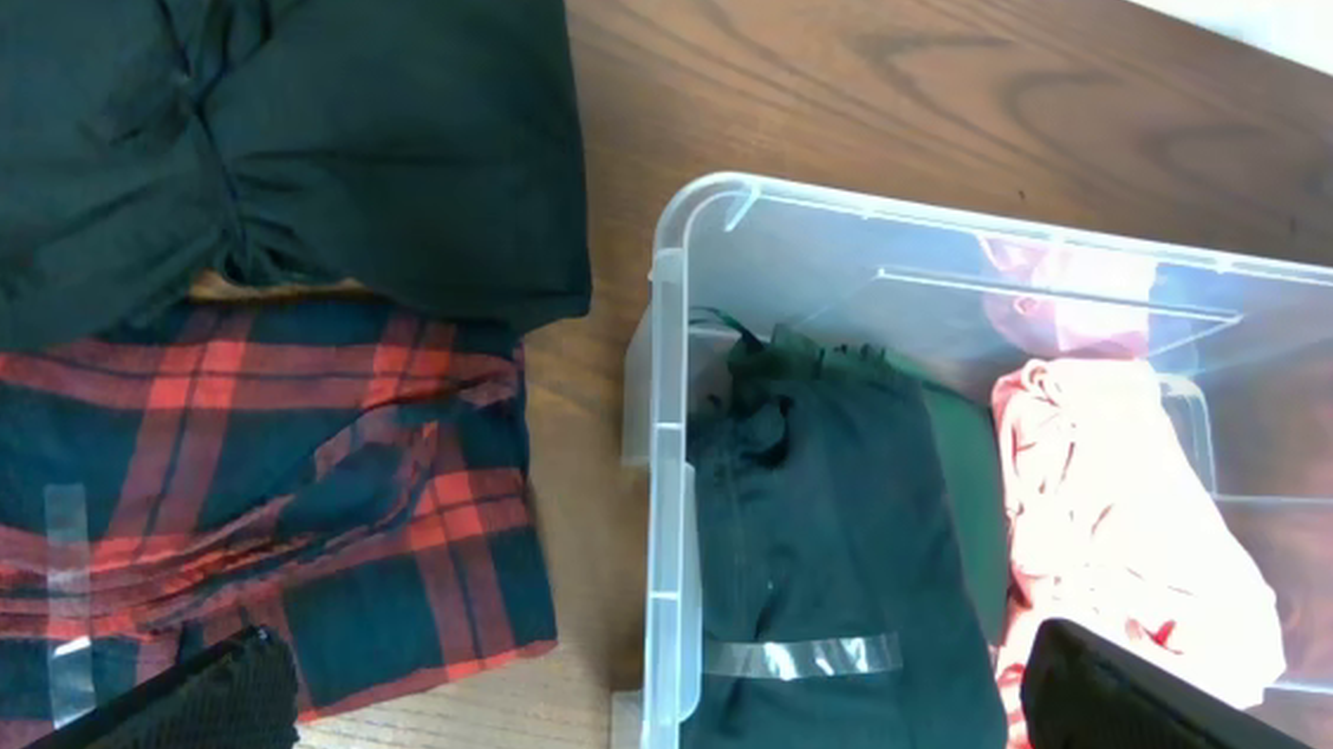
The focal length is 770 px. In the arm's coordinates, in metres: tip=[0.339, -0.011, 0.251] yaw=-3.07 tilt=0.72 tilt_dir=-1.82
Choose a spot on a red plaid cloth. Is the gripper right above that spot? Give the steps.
Red plaid cloth: pixel (237, 509)
Going straight down, the gripper lands at: (490, 592)
Error right in the image ≈ -0.096 m
Error up in the image ≈ 0.030 m
Image right, in the arm's axes = (cos(yaw), sin(yaw)) = (cos(-3.07), sin(-3.07)) = (-0.997, -0.072)
Image up, in the arm's axes = (-sin(yaw), cos(yaw)) = (0.072, -0.997)
Move = error right × image right + error up × image up = -0.096 × (-0.997, -0.072) + 0.030 × (0.072, -0.997) = (0.098, -0.023) m
New position = tip + move = (0.339, -0.011) + (0.098, -0.023) = (0.437, -0.034) m
Distance to move = √(0.098² + (-0.023)²) = 0.101 m
Lined up (within 0.02 m)? 0.101 ≥ 0.02, so no
